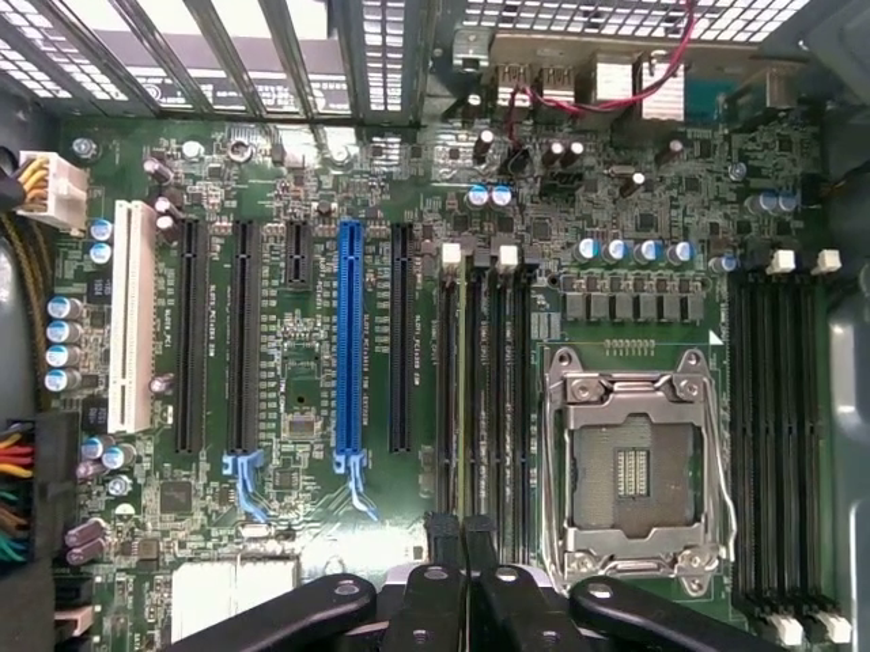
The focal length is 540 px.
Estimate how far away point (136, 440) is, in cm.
20.9
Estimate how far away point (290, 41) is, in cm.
16.4
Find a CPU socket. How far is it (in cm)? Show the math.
Location: (635, 501)
Endpoints: (636, 576), (639, 370)
Size in the image = √((639 - 636)² + (576 - 370)²) = 206 px
Actual size ≈ 8.4 cm
Distance = focal length · actual size / size in the image = 540 · 8.4 / 206 = 22.0 cm
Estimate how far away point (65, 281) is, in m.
0.209
